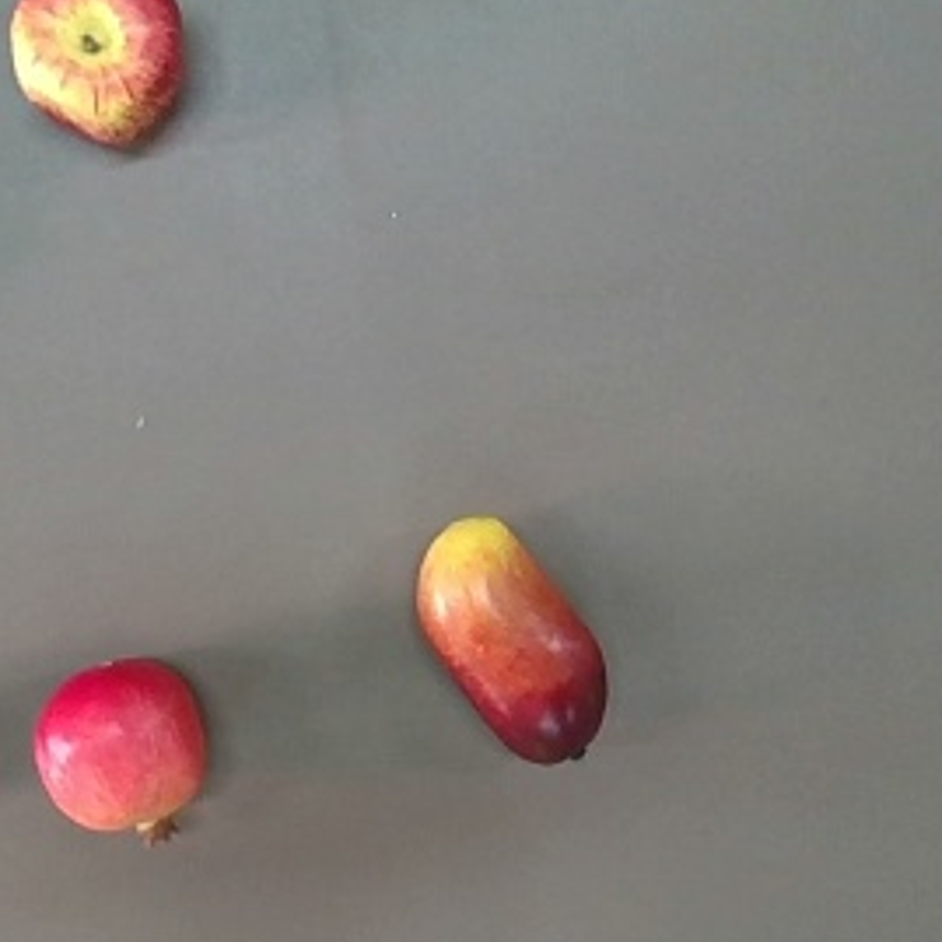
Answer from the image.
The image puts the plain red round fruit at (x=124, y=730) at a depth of 599 mm.
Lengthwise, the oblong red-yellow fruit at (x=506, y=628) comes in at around 114 mm.
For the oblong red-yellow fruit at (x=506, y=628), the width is 63 mm.
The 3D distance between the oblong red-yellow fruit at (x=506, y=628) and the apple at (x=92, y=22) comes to 300 mm.
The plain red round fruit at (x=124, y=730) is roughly 75 mm across.
